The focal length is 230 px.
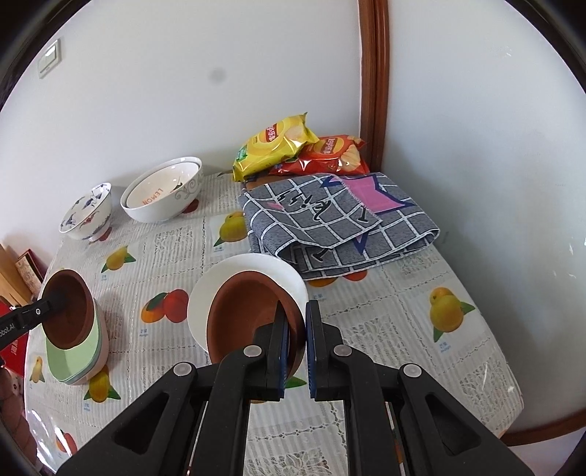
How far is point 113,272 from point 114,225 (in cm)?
18.1

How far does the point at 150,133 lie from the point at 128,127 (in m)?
0.068

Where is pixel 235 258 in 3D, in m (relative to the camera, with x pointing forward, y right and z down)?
(0.247, -0.069, 0.010)

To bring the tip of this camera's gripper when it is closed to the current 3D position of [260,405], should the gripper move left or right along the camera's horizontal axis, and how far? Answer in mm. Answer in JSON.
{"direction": "left", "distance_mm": 38}

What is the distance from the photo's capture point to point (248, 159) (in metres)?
0.411

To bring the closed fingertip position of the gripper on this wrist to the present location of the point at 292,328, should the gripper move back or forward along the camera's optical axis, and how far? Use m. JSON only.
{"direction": "back", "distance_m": 0.030}

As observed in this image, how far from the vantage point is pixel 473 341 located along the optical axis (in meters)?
0.204

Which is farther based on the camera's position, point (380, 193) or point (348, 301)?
point (380, 193)

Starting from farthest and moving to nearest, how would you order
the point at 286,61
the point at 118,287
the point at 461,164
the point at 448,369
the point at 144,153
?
the point at 144,153 → the point at 286,61 → the point at 461,164 → the point at 118,287 → the point at 448,369

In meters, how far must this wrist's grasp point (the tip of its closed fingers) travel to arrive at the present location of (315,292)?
0.151

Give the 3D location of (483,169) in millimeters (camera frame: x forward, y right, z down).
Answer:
(276, 326, -140)

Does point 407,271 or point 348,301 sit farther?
point 407,271

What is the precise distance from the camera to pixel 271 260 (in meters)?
0.243

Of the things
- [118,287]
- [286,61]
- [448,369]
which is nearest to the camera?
[448,369]

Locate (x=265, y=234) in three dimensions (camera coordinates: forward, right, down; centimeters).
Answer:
(26.4, -3.7, -1.8)

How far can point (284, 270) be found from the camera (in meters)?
0.237

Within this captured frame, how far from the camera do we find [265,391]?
0.210ft

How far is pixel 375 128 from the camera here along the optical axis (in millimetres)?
524

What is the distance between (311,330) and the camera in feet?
0.307

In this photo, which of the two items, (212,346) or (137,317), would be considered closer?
(212,346)

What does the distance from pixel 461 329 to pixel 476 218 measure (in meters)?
0.232

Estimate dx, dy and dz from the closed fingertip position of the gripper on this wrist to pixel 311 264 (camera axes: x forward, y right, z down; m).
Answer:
(0.149, 0.016, -0.019)

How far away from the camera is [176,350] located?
229 millimetres

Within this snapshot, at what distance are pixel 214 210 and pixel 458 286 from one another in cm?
43.3

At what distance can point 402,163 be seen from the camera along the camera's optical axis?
501 mm

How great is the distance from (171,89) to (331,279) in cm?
52.1

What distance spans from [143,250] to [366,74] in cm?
63.9
